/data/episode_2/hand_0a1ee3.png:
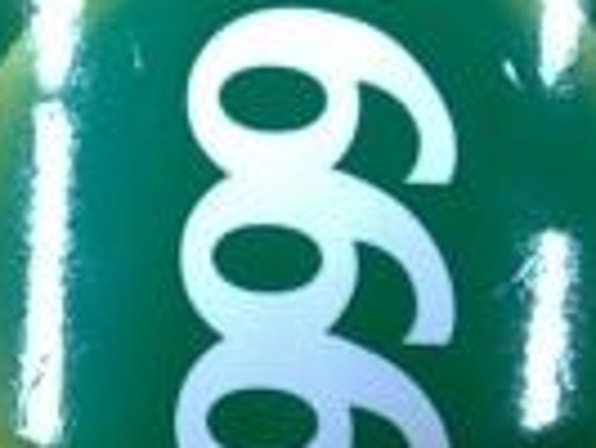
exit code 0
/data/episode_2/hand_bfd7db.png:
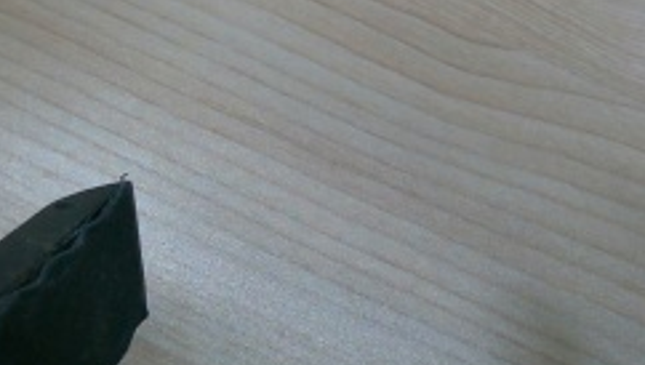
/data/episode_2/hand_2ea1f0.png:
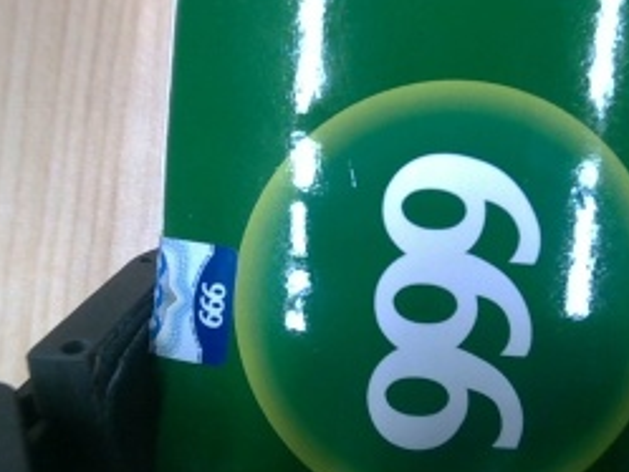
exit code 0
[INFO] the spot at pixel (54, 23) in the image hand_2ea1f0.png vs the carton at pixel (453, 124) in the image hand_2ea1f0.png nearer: the carton at pixel (453, 124) in the image hand_2ea1f0.png
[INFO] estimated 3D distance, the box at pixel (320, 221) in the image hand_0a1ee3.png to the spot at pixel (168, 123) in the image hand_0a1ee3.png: 14 mm
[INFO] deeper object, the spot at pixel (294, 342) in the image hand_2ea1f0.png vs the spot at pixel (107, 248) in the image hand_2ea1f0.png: the spot at pixel (107, 248) in the image hand_2ea1f0.png
